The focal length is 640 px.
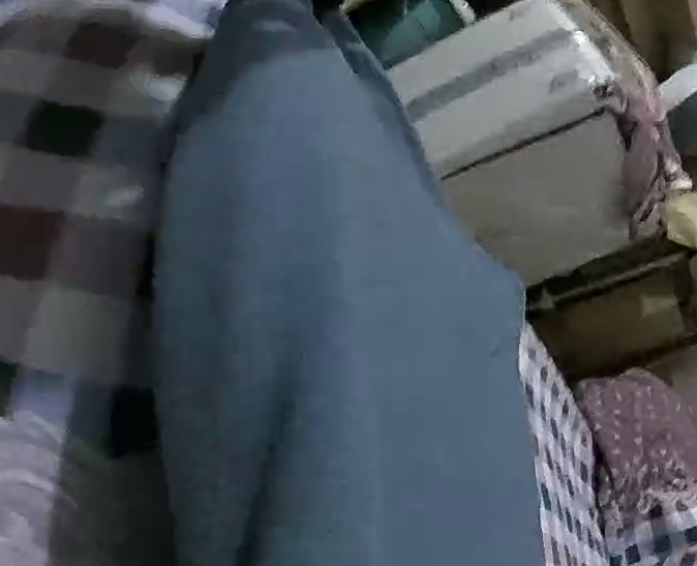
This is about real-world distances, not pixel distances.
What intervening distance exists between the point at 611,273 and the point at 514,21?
0.532 m

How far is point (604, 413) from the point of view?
0.792 meters

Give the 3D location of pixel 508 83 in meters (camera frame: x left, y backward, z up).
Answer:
(-0.235, -0.878, 0.295)

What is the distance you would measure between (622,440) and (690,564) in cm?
19.0

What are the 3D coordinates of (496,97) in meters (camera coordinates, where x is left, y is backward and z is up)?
(-0.219, -0.888, 0.274)

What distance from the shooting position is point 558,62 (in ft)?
2.786

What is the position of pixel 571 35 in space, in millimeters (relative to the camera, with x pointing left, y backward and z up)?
(-341, -874, 383)

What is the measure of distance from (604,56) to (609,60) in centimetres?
1.0

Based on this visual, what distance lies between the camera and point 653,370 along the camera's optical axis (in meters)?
1.355

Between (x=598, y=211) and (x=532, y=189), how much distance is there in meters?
0.150

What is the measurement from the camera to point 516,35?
35.73 inches

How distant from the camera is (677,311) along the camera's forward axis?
1221 mm

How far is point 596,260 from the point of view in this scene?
1.196 m

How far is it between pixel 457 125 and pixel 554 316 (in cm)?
49.5

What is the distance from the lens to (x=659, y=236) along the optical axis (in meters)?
1.140

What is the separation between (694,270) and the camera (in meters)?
1.167

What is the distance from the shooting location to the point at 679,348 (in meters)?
1.286
